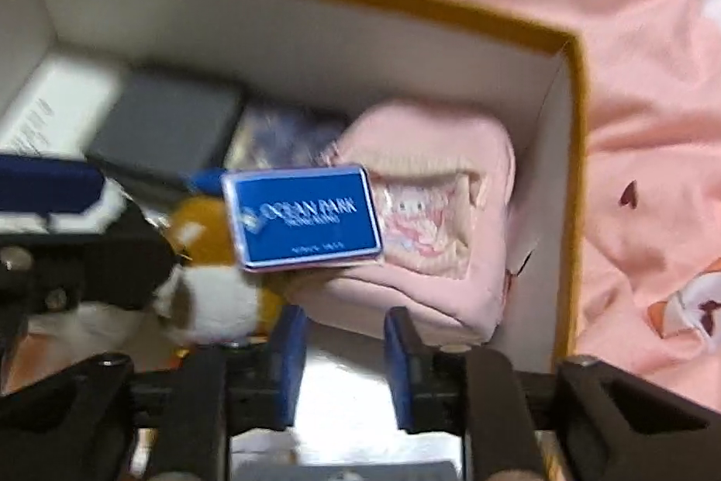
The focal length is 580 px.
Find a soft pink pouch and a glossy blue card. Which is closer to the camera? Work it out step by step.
Soft pink pouch: pixel (427, 219), depth ≈ 24.8 cm
Glossy blue card: pixel (307, 216), depth ≈ 22.5 cm
Compare the depths: 22.5 < 24.8
Closer: glossy blue card
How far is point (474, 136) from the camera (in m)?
0.273
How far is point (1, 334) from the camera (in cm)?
8.3
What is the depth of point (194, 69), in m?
0.318
